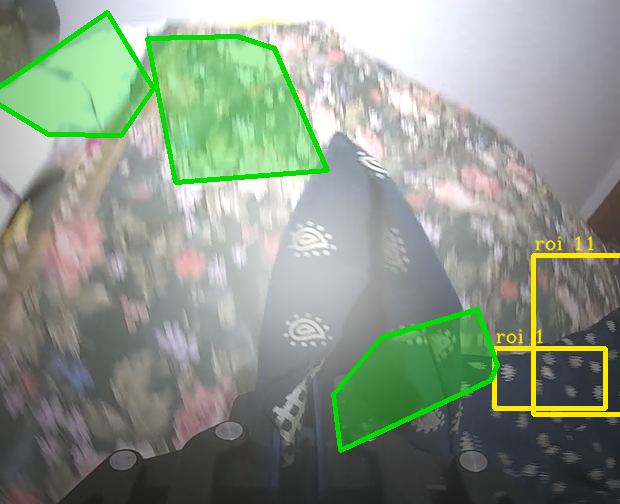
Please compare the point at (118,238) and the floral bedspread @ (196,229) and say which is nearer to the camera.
point at (118,238)
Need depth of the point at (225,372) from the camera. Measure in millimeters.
211
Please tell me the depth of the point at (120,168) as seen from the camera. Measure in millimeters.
280
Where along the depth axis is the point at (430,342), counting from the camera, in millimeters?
96
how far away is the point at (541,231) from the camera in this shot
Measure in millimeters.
349
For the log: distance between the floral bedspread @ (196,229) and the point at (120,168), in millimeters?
110
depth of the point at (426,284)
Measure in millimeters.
94
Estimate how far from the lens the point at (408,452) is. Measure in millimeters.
68
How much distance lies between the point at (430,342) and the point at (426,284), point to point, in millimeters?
18
